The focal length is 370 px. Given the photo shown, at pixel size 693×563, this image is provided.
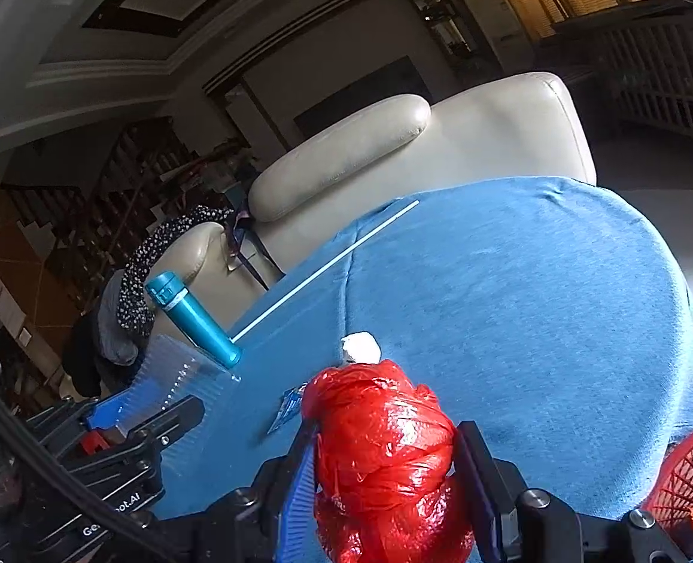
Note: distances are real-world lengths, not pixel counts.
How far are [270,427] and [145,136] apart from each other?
4409 mm

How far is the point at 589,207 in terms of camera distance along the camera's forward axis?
42.9 cm

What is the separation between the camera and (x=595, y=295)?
30.0cm

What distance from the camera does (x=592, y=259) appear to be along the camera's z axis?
13.49 inches

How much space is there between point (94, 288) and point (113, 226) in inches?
27.72

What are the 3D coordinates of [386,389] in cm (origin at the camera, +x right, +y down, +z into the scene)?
(1.2, 3.4, 11.0)

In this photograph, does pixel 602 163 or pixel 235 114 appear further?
pixel 235 114

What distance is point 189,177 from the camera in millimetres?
3183

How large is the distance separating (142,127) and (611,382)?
4.768m

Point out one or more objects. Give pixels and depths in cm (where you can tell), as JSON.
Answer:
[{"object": "crumpled red plastic bag", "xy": [388, 477], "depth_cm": 9.0}, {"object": "blue tablecloth", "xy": [529, 315], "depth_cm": 33.7}, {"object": "blue wrapper", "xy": [289, 408]}, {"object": "white wad", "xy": [359, 348], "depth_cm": 39.7}]

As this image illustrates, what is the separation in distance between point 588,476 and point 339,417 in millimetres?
196

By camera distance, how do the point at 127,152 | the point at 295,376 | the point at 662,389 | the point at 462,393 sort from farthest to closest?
the point at 127,152 > the point at 295,376 > the point at 462,393 > the point at 662,389

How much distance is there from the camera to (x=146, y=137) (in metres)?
3.659

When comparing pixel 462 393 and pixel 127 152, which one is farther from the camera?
pixel 127 152

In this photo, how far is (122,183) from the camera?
10.315 feet

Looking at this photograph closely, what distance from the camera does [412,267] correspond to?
0.572 m

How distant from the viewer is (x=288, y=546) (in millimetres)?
67

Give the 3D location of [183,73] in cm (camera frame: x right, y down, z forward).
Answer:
(-208.8, -266.2, 376.1)
